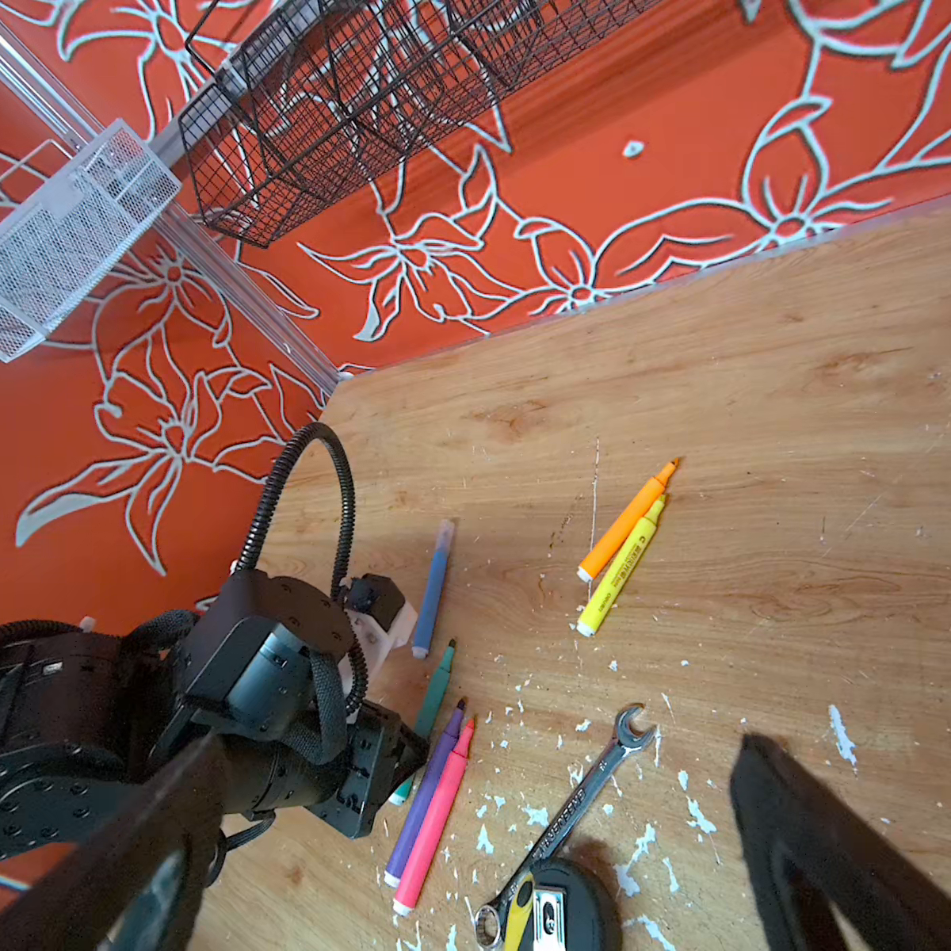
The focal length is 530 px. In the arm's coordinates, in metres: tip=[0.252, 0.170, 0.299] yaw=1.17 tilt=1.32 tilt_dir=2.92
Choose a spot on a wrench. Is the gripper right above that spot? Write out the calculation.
Wrench: at (627, 741)
Where the gripper would land: (801, 935)
Offset right in the picture ~ -0.067 m
Offset up in the picture ~ 0.096 m
Picture right, in the arm's axes = (cos(yaw), sin(yaw)) = (cos(1.17), sin(1.17)) = (0.390, 0.921)
Picture up, in the arm's axes = (-sin(yaw), cos(yaw)) = (-0.921, 0.390)
Move = offset right * picture right + offset up * picture up = -0.067 * (0.390, 0.921) + 0.096 * (-0.921, 0.390) = (-0.115, -0.024) m
Goal = tip + move = (0.252, 0.170) + (-0.115, -0.024) = (0.137, 0.146) m
Distance to move = sqrt((-0.115)**2 + (-0.024)**2) = 0.117 m
Lined up (within 0.02 m)? 0.117 >= 0.02, so no
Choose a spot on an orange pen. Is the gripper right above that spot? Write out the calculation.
Orange pen: at (595, 563)
Where the gripper would land: (801, 935)
Offset right in the picture ~ -0.063 m
Offset up in the picture ~ 0.220 m
Picture right, in the arm's axes = (cos(yaw), sin(yaw)) = (cos(1.17), sin(1.17)) = (0.390, 0.921)
Picture up, in the arm's axes = (-sin(yaw), cos(yaw)) = (-0.921, 0.390)
Move = offset right * picture right + offset up * picture up = -0.063 * (0.390, 0.921) + 0.220 * (-0.921, 0.390) = (-0.227, 0.028) m
Goal = tip + move = (0.252, 0.170) + (-0.227, 0.028) = (0.025, 0.198) m
Distance to move = sqrt((-0.227)**2 + 0.028**2) = 0.229 m
Lined up (within 0.02 m)? 0.229 >= 0.02, so no
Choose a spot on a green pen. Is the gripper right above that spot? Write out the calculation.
Green pen: at (442, 671)
Where the gripper would land: (801, 935)
Offset right in the picture ~ -0.217 m
Offset up in the picture ~ 0.177 m
Picture right, in the arm's axes = (cos(yaw), sin(yaw)) = (cos(1.17), sin(1.17)) = (0.390, 0.921)
Picture up, in the arm's axes = (-sin(yaw), cos(yaw)) = (-0.921, 0.390)
Move = offset right * picture right + offset up * picture up = -0.217 * (0.390, 0.921) + 0.177 * (-0.921, 0.390) = (-0.248, -0.131) m
Goal = tip + move = (0.252, 0.170) + (-0.248, -0.131) = (0.004, 0.039) m
Distance to move = sqrt((-0.248)**2 + (-0.131)**2) = 0.280 m
Lined up (within 0.02 m)? 0.280 >= 0.02, so no
